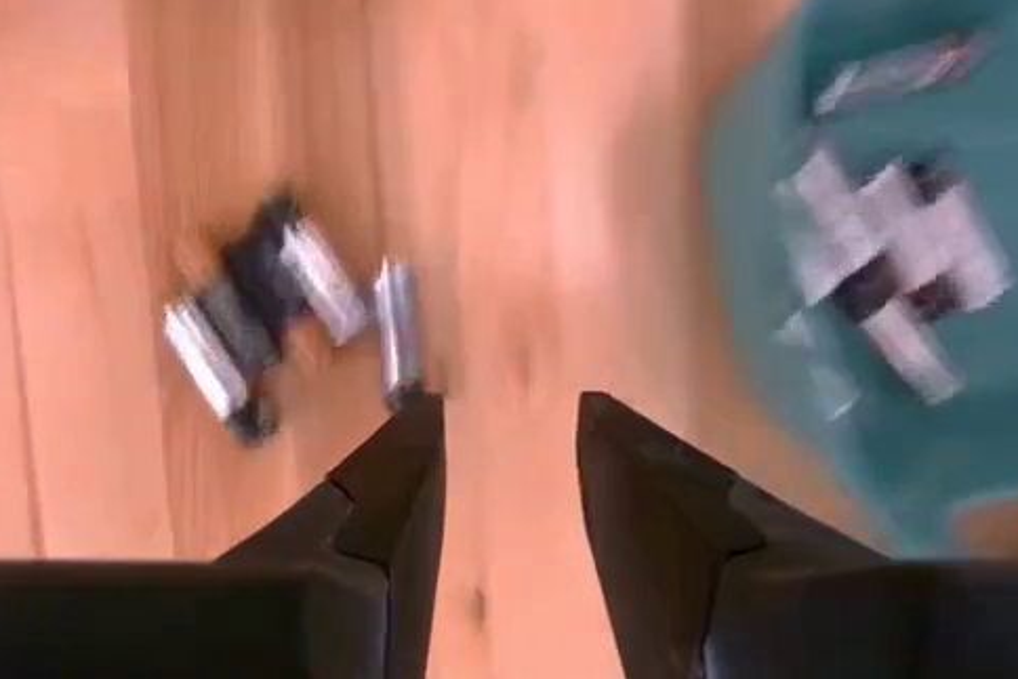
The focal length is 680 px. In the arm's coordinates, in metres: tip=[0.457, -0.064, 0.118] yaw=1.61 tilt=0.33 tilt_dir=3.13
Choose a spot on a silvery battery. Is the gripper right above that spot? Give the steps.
Silvery battery: at (928, 64)
Where the gripper would land: (469, 359)
Gap right in the image ≈ 0.143 m
Gap up in the image ≈ 0.093 m
Image right, in the arm's axes = (cos(yaw), sin(yaw)) = (cos(1.61), sin(1.61)) = (-0.039, 0.999)
Image up, in the arm's axes = (-sin(yaw), cos(yaw)) = (-0.999, -0.039)
Move = gap right * image right + gap up * image up = 0.143 * (-0.039, 0.999) + 0.093 * (-0.999, -0.039) = (-0.098, 0.139) m
Target = tip + move = (0.457, -0.064) + (-0.098, 0.139) = (0.359, 0.075) m
Distance to move = sqrt((-0.098)^2 + 0.139^2) = 0.170 m
Lined up (within 0.02 m)? 0.170 >= 0.02, so no
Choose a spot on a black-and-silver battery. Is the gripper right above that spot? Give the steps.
Black-and-silver battery: at (247, 410)
Where the gripper would land: (469, 359)
Gap right in the image ≈ -0.070 m
Gap up in the image ≈ -0.014 m
Image right, in the arm's axes = (cos(yaw), sin(yaw)) = (cos(1.61), sin(1.61)) = (-0.039, 0.999)
Image up, in the arm's axes = (-sin(yaw), cos(yaw)) = (-0.999, -0.039)
Move = gap right * image right + gap up * image up = -0.070 * (-0.039, 0.999) + (-0.014) * (-0.999, -0.039) = (0.017, -0.069) m
Target = tip + move = (0.457, -0.064) + (0.017, -0.069) = (0.474, -0.133) m
Distance to move = sqrt(0.017^2 + (-0.069)^2) = 0.071 m
Lined up (within 0.02 m)? 0.071 >= 0.02, so no
